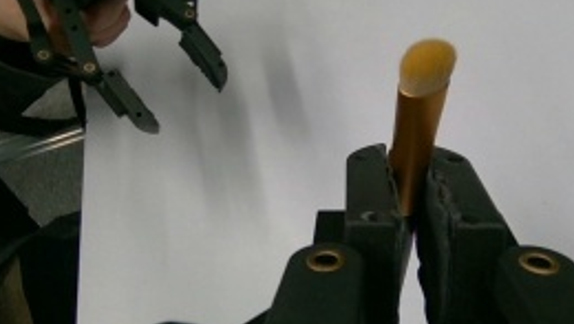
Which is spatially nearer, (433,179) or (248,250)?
(433,179)

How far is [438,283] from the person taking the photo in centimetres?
7.9

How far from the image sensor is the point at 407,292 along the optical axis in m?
0.271

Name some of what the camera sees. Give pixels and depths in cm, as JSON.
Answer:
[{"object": "table", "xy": [186, 98], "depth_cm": 41.4}]

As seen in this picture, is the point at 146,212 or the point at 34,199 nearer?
the point at 146,212

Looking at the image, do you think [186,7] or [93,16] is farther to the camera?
[93,16]

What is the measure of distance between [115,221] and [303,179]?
138mm

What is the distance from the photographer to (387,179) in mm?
90

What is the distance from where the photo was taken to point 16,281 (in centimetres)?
45.9

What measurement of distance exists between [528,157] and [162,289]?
0.250 m

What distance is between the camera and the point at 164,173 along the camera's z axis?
375 millimetres

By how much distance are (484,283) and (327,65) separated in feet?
1.092

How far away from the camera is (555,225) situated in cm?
26.5

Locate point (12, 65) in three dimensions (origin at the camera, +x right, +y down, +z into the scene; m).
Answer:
(-0.193, -0.070, 0.369)

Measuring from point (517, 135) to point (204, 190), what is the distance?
222 mm

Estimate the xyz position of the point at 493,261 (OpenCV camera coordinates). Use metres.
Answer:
(0.032, 0.016, 0.072)

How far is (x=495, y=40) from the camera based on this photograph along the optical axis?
1.164 feet

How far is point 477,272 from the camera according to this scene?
73 millimetres
